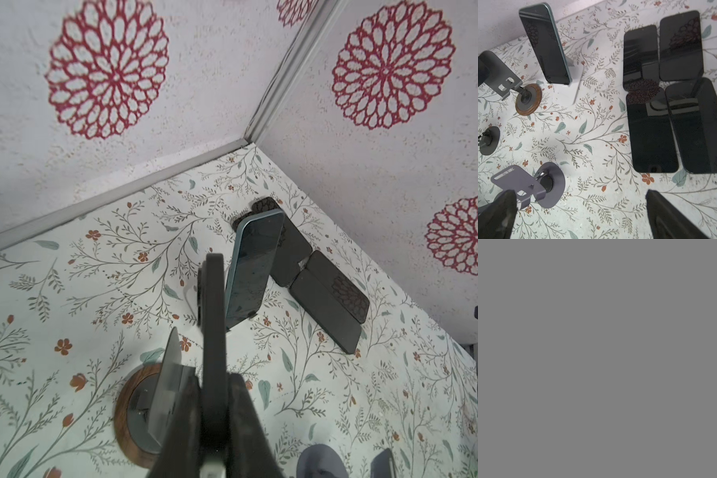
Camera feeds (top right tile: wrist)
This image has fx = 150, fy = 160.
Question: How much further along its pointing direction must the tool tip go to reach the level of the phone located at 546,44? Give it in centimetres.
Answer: 25.4 cm.

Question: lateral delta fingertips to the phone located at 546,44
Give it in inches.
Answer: 2.6 in left.

